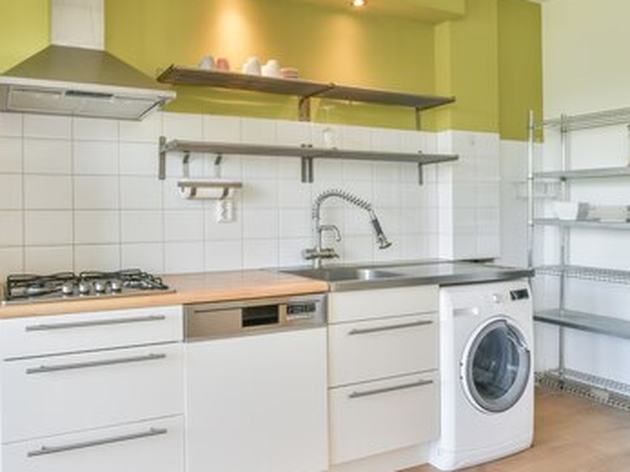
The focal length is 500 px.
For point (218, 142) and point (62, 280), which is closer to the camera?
point (62, 280)

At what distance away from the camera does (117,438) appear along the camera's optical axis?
1.69 meters

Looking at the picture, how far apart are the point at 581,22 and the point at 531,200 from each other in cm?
125

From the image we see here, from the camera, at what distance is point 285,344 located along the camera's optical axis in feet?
6.72

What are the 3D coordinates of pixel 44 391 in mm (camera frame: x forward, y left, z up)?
(1556, 898, -517)

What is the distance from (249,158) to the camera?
2618 millimetres

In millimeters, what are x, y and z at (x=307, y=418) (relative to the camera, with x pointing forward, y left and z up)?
(2113, 48, -741)

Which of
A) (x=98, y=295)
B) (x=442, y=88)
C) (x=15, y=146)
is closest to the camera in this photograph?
(x=98, y=295)

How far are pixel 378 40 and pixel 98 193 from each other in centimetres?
193

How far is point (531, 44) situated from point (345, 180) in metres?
1.91

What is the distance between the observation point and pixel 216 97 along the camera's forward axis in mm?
2534

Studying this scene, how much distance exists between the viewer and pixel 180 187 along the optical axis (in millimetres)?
2363

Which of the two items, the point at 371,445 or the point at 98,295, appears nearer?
the point at 98,295

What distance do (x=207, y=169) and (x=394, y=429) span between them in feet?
4.89

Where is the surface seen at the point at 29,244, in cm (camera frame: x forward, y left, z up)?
(203, 126, -4)

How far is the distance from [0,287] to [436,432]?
2.04 m

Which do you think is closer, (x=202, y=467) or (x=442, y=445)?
(x=202, y=467)

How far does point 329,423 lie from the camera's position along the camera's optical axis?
2.19 meters

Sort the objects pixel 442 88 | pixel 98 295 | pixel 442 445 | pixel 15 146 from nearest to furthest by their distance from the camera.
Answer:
pixel 98 295, pixel 15 146, pixel 442 445, pixel 442 88

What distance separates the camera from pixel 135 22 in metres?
2.26

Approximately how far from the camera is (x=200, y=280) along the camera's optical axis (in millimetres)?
2194

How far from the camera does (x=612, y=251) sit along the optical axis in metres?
3.64

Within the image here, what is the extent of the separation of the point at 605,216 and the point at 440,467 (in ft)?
6.60
